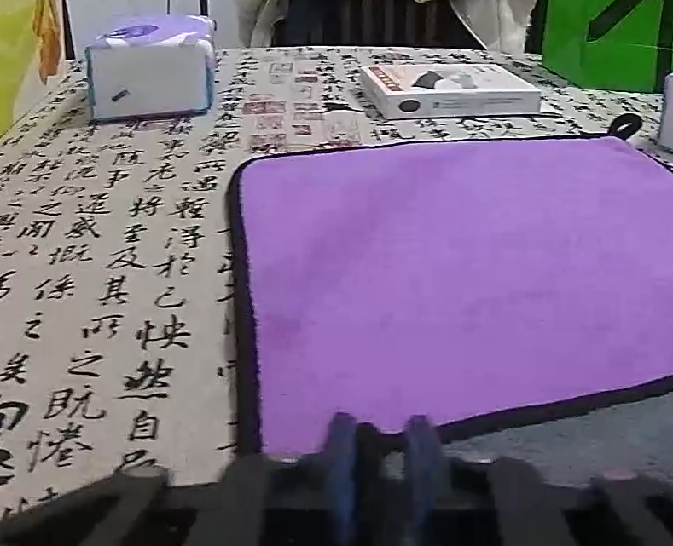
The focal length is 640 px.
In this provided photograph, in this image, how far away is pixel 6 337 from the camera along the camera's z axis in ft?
0.78

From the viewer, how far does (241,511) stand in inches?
3.14

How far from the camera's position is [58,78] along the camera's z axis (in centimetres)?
60.0

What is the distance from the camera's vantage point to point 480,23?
1368mm

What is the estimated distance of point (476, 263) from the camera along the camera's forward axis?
27.9 cm

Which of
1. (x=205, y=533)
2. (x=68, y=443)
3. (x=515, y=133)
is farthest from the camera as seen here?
(x=515, y=133)

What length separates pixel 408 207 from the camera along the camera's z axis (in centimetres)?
32.7

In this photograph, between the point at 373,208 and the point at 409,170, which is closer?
the point at 373,208

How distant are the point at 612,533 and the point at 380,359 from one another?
0.500 ft

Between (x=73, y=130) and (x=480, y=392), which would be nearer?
(x=480, y=392)

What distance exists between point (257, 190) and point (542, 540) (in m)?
0.29

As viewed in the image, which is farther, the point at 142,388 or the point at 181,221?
the point at 181,221

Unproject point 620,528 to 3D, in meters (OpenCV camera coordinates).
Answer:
(0.036, 0.033, 0.071)

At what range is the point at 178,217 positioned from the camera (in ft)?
1.08

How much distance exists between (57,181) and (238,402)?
0.799 feet

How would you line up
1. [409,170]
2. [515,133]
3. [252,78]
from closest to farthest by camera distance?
[409,170]
[515,133]
[252,78]

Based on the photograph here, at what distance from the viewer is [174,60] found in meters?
0.46

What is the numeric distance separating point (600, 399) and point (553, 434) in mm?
32

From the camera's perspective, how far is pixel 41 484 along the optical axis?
17.6 centimetres

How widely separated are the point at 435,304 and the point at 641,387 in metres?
0.09

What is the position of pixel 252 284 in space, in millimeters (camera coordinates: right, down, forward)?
(-35, 5, 266)

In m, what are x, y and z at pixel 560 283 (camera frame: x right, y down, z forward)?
(0.098, 0.005, 0.266)

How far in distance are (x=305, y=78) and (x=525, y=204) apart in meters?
0.32
